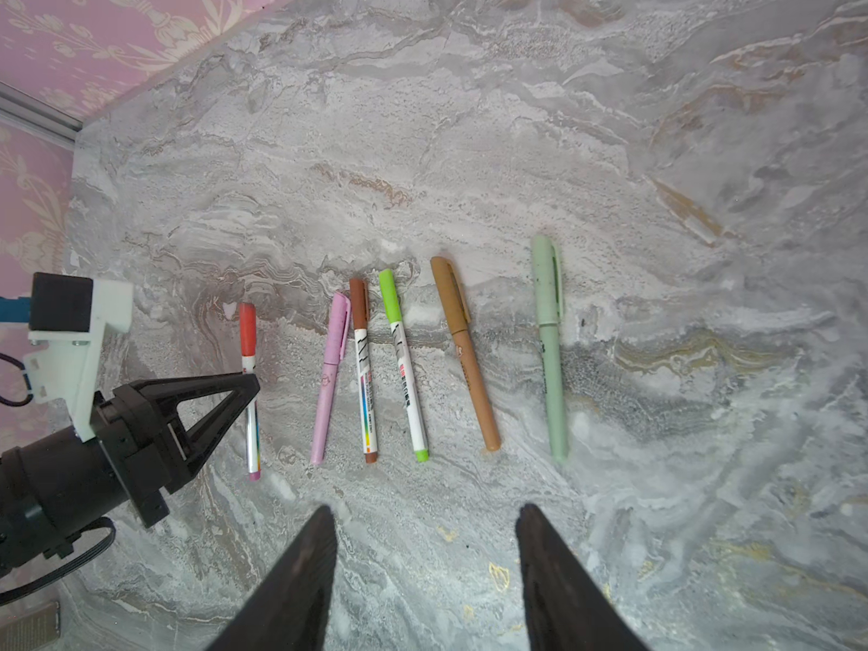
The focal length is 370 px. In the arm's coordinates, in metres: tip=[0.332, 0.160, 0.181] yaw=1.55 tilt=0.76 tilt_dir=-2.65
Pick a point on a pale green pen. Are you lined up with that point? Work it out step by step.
Pale green pen: at (549, 349)
Going straight down, the gripper lands at: (529, 444)
Offset right in the picture ≈ 0.017 m
Offset up in the picture ≈ 0.057 m
Picture right, in the arm's axes = (cos(yaw), sin(yaw)) = (cos(1.55), sin(1.55)) = (0.021, 1.000)
Picture up, in the arm's axes = (-sin(yaw), cos(yaw)) = (-1.000, 0.021)
Move = offset right × picture right + offset up × picture up = 0.017 × (0.021, 1.000) + 0.057 × (-1.000, 0.021) = (-0.057, 0.018) m
Target = tip + move = (0.332, 0.160) + (-0.057, 0.018) = (0.275, 0.178) m
Distance to move = √((-0.057)² + 0.018²) = 0.060 m
Lined up (within 0.02 m)? 0.060 ≥ 0.02, so no
